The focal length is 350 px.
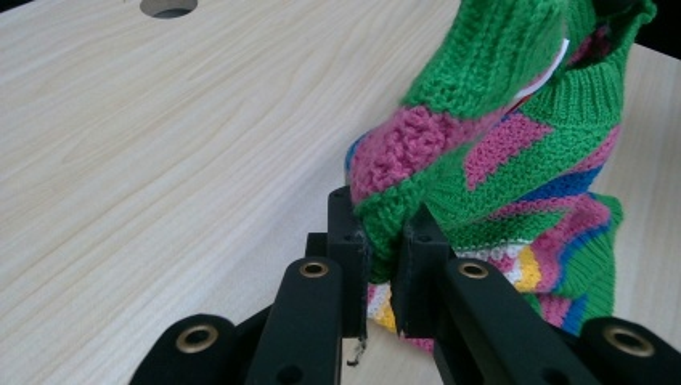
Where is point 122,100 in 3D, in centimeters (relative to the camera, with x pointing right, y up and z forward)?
(-15.3, 6.5, 24.3)

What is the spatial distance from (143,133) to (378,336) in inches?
7.56

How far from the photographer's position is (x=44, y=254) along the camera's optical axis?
17.9 centimetres

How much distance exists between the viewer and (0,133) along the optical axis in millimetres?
219

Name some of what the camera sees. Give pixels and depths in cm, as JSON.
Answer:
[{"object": "knit", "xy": [386, 241], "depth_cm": 8.9}]

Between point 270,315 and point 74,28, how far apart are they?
342 millimetres

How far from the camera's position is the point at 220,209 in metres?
0.20

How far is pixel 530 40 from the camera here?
7.8 cm

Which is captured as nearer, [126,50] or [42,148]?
[42,148]

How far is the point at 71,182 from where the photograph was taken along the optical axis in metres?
0.20

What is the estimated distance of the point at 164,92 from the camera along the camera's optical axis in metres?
0.25

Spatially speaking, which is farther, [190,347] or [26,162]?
[26,162]

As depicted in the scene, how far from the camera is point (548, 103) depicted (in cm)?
11.2

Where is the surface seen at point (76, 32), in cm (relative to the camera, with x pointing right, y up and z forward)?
(-21.4, 13.0, 28.0)

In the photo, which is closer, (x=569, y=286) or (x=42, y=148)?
(x=569, y=286)

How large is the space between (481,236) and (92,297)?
0.610 feet

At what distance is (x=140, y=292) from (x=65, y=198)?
0.08 metres

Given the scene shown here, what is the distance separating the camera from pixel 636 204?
0.742 feet
